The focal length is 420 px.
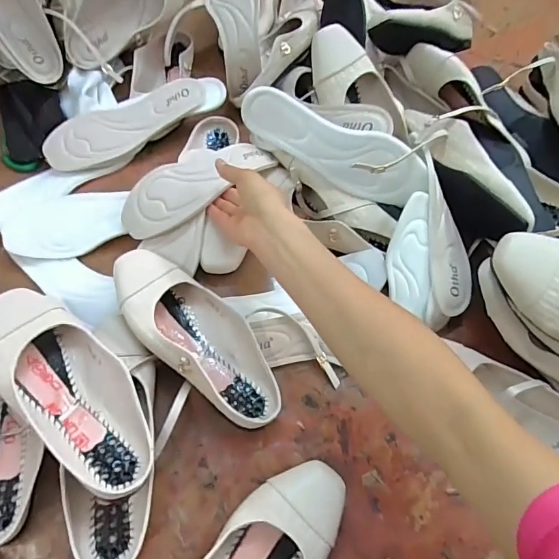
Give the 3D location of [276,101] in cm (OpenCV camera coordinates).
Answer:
(-0.3, -19.6, 46.3)

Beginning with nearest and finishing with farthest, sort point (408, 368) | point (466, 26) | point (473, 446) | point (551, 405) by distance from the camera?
point (473, 446) → point (408, 368) → point (551, 405) → point (466, 26)

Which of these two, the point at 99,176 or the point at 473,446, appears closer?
the point at 473,446

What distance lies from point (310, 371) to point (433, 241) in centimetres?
19.9

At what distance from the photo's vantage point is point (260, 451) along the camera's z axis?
42.7 centimetres

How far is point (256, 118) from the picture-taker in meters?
0.47

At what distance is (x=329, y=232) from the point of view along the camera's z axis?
0.51 meters

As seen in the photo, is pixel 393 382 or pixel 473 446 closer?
pixel 473 446

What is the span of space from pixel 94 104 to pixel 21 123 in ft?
0.86

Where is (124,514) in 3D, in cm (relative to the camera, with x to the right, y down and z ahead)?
(-14.3, 21.6, 38.9)

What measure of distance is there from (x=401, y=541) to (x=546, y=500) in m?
0.22

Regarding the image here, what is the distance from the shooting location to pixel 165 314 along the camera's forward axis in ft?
1.52

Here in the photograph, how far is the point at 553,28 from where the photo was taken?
80.2 cm

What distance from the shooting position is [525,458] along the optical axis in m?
0.26

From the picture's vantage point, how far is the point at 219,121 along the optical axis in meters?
0.59

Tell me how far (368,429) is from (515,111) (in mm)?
516

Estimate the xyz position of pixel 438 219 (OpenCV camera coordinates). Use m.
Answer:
(0.177, -0.066, 0.470)

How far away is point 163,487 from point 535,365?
393mm

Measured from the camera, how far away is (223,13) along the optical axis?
564mm

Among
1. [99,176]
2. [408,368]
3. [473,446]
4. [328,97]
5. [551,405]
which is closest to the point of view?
[473,446]

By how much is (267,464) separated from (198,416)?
0.09 m

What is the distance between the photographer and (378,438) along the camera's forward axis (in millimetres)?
438

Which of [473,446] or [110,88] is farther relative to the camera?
[110,88]
